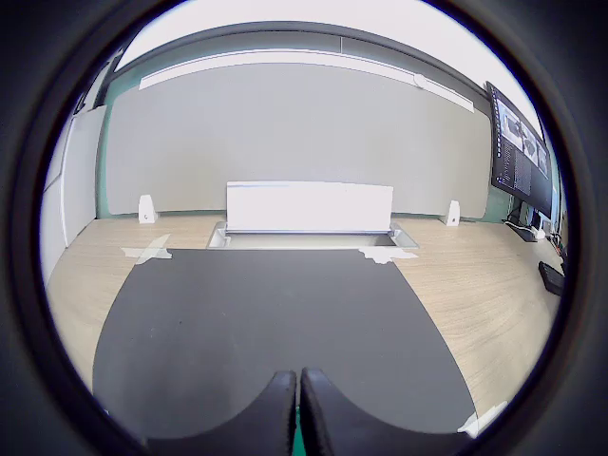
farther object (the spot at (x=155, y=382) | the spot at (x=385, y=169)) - the spot at (x=385, y=169)
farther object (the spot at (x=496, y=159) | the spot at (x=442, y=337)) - the spot at (x=496, y=159)
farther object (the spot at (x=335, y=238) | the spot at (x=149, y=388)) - the spot at (x=335, y=238)
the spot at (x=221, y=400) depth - 0.159m
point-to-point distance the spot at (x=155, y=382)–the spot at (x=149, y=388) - 0.012m
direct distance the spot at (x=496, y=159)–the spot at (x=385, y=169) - 0.403m
